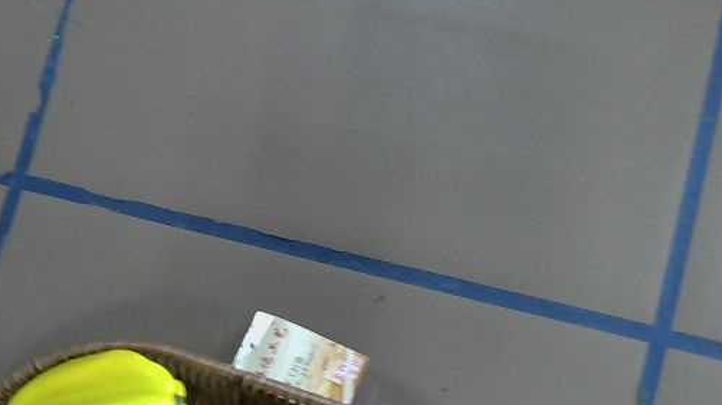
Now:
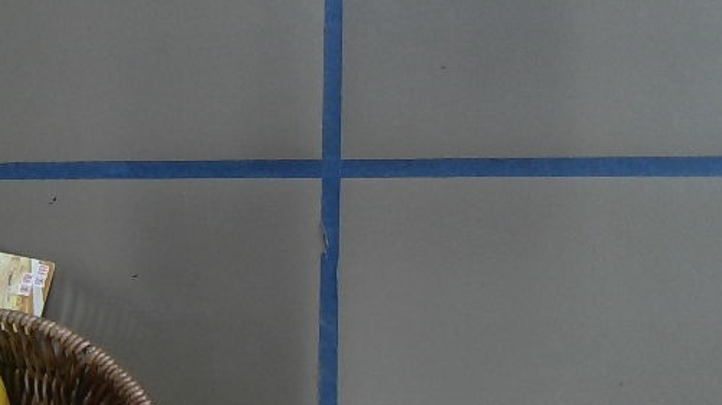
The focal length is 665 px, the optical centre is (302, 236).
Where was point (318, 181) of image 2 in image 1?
[644, 345]
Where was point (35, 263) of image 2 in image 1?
[350, 353]
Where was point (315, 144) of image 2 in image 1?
[648, 309]
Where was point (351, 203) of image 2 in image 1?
[675, 374]
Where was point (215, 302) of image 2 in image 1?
out of view
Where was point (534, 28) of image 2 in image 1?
out of view
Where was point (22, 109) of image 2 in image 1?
[365, 205]
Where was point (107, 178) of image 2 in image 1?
[435, 290]
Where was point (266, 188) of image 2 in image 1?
[592, 339]
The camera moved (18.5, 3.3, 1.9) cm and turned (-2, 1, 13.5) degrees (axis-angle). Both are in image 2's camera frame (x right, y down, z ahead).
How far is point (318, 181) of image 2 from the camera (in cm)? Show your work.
In image 1: (644, 345)
Lens distortion: small
Without the rotation = (644, 345) rotated by (2, -1, -13.5) degrees = (642, 240)
Parallax in x = 642 - 318 = 324 px
Pixels from centre = 642 - 302 = 340 px
Depth = (focal length × move right - pixels from centre × move ahead) / parallax = (665 × 18.5 - 340 × 1.9) / 324 = (12302.5 - 646) / 324 = 11656.5 / 324 = 36.0 cm
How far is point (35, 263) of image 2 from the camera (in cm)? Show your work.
In image 1: (350, 353)
Lens distortion: small
Without the rotation = (350, 353) rotated by (2, -1, -13.5) degrees = (361, 316)
Parallax in x = 361 - 35 = 326 px
Pixels from centre = 361 - 302 = 59 px
Depth = (focal length × move right - pixels from centre × move ahead) / parallax = (665 × 18.5 - 59 × 1.9) / 326 = (12302.5 - 112.1) / 326 = 12190.4 / 326 = 37.4 cm
